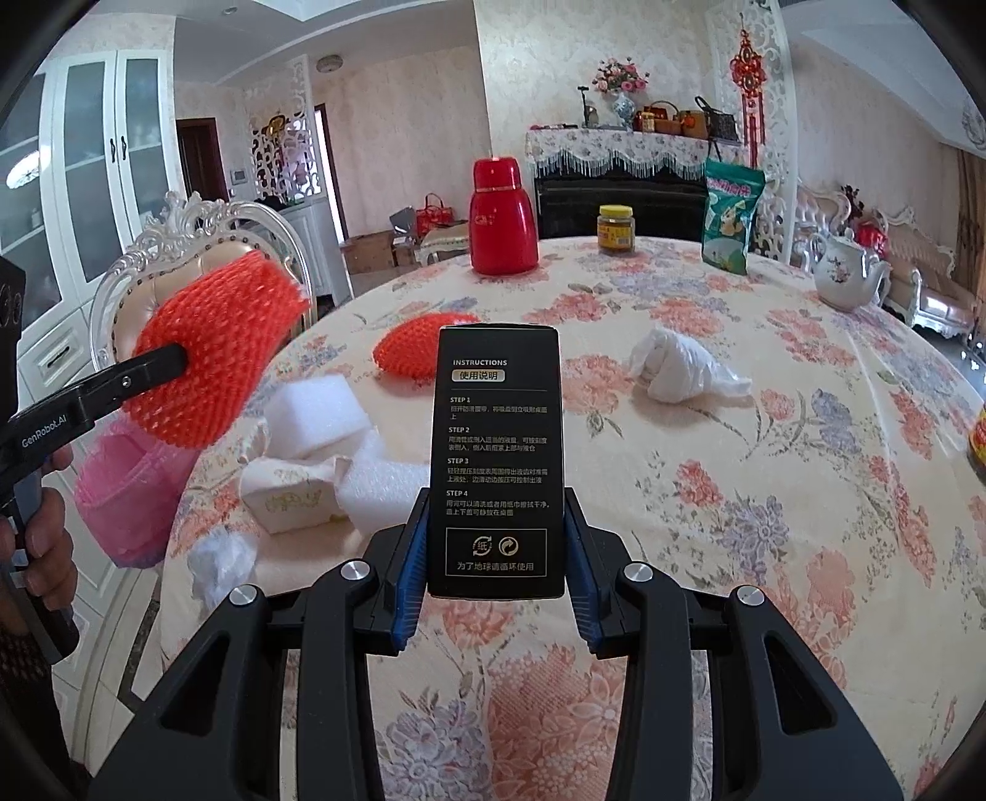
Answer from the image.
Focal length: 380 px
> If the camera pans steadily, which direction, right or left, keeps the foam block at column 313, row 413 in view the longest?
left
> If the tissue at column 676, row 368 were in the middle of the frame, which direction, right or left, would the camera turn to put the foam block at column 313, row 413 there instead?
left
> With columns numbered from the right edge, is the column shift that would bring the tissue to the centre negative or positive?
positive
